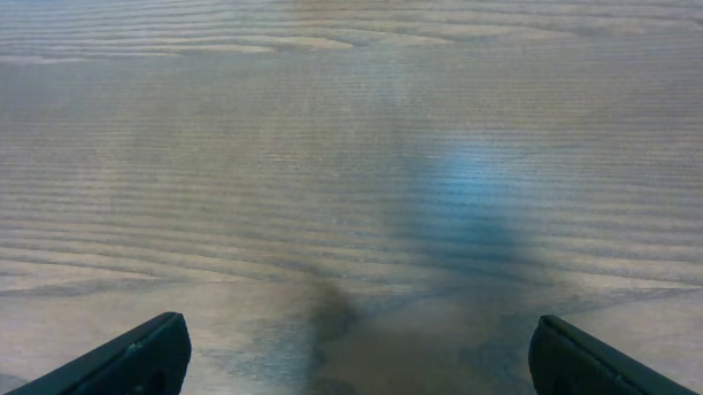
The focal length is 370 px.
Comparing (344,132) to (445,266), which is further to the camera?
(344,132)

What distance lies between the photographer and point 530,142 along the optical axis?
0.721ft

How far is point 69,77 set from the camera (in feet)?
0.99

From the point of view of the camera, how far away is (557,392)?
0.08m

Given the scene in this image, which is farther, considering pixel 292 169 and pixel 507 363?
pixel 292 169

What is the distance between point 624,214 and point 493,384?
113 millimetres

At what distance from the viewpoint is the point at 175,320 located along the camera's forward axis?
3.56 inches

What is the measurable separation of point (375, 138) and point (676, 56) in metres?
0.20

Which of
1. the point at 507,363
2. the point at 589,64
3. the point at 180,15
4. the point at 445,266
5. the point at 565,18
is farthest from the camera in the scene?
the point at 180,15

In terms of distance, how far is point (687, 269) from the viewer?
174 millimetres

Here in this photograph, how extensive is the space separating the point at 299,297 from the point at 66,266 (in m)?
0.14

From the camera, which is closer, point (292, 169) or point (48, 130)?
point (292, 169)

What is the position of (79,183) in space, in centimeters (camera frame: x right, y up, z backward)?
(-17.8, 0.9, -24.5)

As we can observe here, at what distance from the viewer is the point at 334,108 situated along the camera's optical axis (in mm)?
251

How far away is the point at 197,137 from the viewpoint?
252 millimetres

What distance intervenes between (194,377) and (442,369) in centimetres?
11.7

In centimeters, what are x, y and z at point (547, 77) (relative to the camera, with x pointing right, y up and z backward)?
(12.9, 7.9, -24.4)

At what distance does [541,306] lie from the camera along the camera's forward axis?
0.17 meters

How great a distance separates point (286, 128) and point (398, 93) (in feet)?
0.26

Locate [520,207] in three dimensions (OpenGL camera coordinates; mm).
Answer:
(92, -5, -200)

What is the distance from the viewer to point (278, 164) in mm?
233

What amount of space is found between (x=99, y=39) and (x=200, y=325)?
0.28 metres

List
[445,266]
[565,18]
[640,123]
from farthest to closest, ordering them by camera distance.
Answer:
1. [565,18]
2. [640,123]
3. [445,266]
